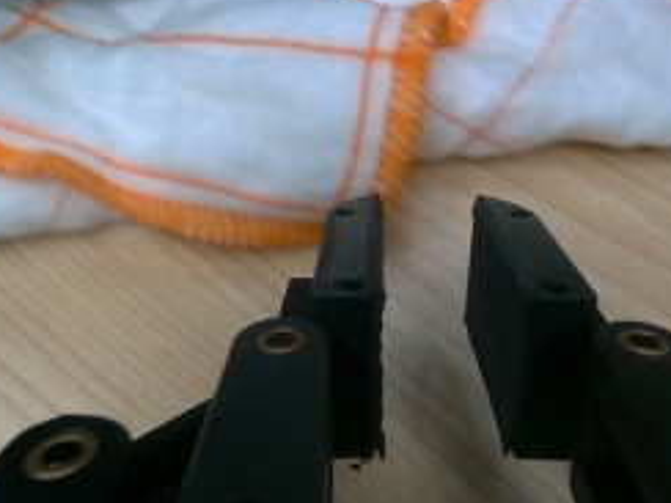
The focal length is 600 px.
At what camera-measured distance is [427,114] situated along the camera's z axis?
0.453 ft

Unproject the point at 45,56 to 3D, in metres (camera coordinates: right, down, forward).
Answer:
(-0.065, -0.044, 0.136)

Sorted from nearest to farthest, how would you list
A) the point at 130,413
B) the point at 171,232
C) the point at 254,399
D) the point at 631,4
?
the point at 254,399 < the point at 130,413 < the point at 171,232 < the point at 631,4

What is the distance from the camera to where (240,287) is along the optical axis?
0.131m

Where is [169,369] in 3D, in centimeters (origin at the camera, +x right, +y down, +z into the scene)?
(-3.3, 2.3, 12.2)

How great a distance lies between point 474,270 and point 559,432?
29mm

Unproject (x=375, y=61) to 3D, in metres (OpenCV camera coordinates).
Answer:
(0.008, -0.039, 0.121)

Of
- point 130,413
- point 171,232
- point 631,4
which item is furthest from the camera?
point 631,4

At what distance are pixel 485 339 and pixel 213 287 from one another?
6.4 centimetres

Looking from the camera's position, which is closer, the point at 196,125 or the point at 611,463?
the point at 611,463

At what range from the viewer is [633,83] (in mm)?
144

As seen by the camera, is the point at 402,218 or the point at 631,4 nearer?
the point at 402,218

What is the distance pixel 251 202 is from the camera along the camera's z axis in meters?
0.130

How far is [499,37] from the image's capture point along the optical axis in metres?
0.150

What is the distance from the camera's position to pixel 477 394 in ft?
0.390

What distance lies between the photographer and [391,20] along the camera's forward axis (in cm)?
12.4

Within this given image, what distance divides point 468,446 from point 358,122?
2.66 inches

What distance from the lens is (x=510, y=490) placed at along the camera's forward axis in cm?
10.9

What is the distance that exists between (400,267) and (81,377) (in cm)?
6.9

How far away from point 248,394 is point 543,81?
0.382 ft

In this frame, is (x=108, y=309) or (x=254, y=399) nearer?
(x=254, y=399)

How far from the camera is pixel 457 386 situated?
120 mm
